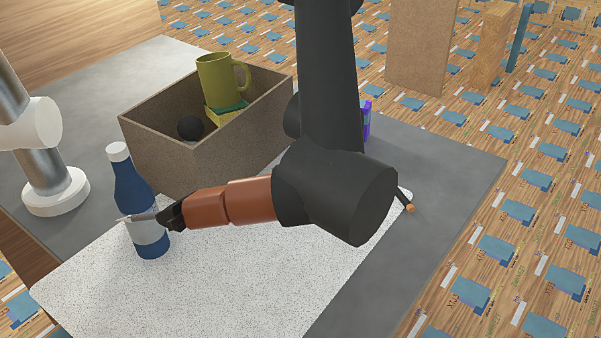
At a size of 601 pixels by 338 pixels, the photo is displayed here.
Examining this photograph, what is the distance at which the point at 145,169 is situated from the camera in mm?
920

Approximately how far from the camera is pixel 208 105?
3.155 feet

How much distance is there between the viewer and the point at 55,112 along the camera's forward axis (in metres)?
0.853

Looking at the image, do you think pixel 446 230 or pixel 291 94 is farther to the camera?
pixel 291 94

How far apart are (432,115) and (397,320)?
6.936 feet

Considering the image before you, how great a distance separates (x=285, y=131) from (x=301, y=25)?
27.6 cm

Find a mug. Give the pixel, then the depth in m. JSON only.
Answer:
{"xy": [221, 78], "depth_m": 0.920}

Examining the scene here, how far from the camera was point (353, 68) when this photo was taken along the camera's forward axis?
1.927 ft

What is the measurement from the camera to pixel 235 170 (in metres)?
0.902

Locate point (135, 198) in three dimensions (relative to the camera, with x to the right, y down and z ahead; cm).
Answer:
(-26.2, 4.6, 72.1)

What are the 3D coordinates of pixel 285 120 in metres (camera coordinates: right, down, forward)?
(-0.028, -0.090, 0.834)

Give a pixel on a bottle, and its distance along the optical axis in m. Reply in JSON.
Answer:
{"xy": [137, 202], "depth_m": 0.724}

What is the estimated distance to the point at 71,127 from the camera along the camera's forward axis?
1145 millimetres

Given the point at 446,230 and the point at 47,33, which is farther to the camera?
the point at 47,33

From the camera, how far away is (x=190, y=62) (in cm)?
139.7

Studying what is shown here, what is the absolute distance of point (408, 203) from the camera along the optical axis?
0.874 meters

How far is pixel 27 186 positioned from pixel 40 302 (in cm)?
28.5

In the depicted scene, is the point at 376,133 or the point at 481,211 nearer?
the point at 376,133

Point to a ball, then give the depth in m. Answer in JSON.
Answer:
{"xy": [190, 127], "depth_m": 0.922}

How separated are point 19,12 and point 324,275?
1067 millimetres
